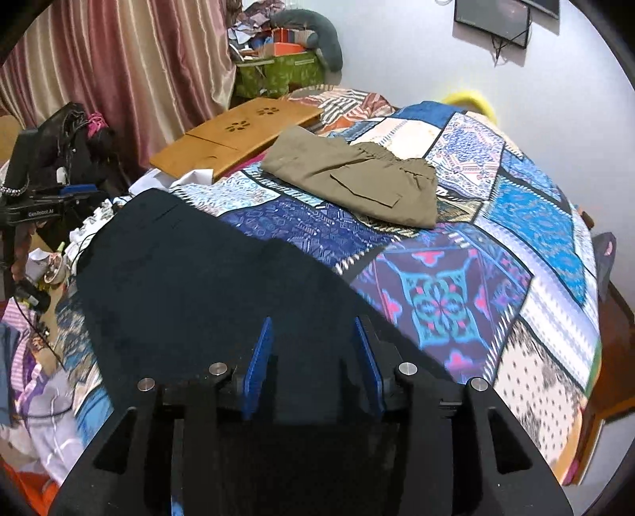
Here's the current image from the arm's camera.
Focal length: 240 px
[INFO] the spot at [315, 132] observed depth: 76.5 centimetres
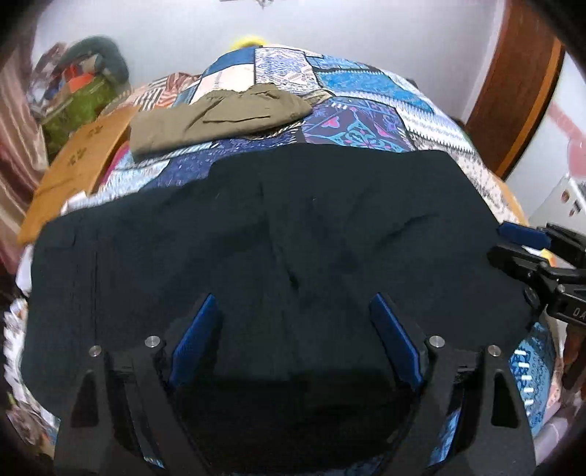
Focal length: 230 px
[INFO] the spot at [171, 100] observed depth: 65.7 centimetres
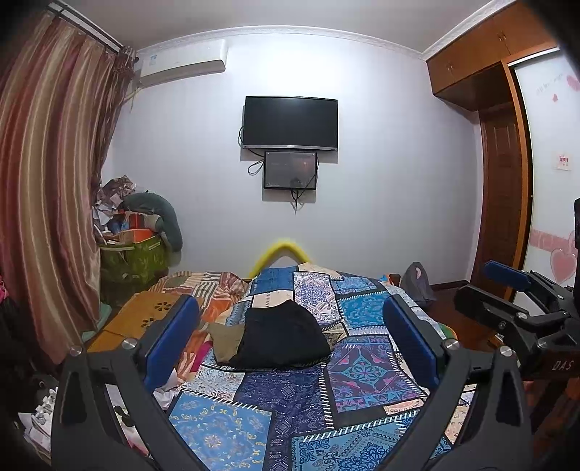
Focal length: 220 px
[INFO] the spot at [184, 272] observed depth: 117.7 centimetres
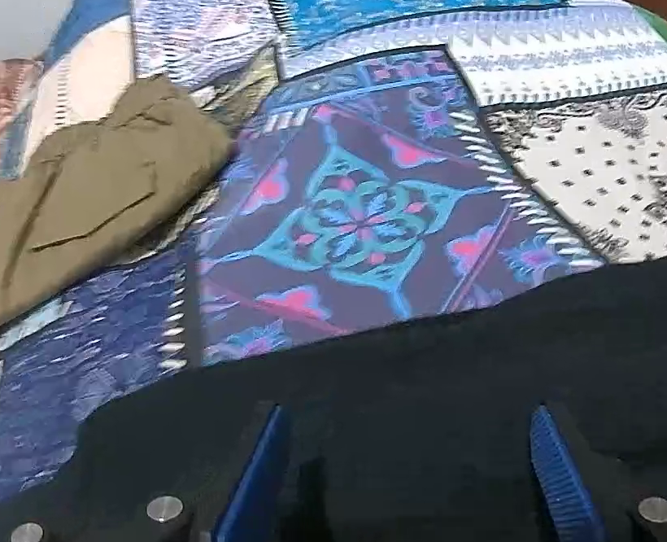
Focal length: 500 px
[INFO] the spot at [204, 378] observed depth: 19.7 centimetres
